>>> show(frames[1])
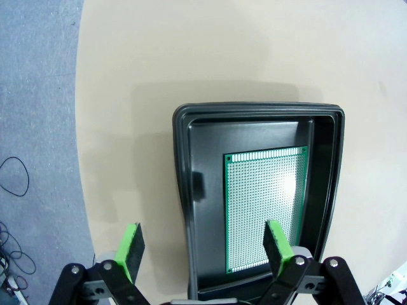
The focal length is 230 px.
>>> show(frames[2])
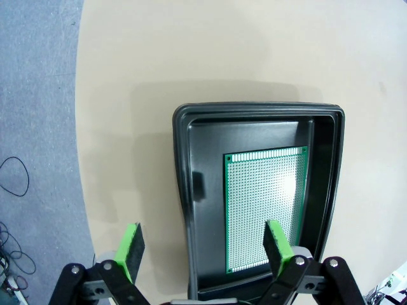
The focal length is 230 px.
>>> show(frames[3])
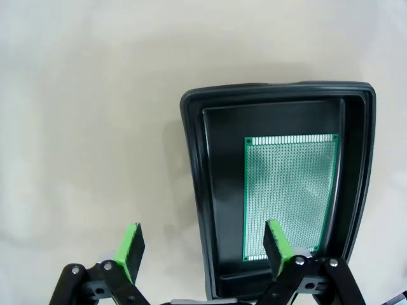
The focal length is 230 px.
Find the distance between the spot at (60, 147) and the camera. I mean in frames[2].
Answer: 87.4 cm
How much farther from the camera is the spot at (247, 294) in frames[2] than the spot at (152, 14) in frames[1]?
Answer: 5.9 cm
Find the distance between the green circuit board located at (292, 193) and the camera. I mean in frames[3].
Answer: 18.2 cm
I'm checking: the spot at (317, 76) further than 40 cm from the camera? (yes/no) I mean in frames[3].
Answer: No
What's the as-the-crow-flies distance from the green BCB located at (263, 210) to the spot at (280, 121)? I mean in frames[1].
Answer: 8.1 cm
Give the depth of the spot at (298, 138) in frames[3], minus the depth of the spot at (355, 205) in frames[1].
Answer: -7.5 cm
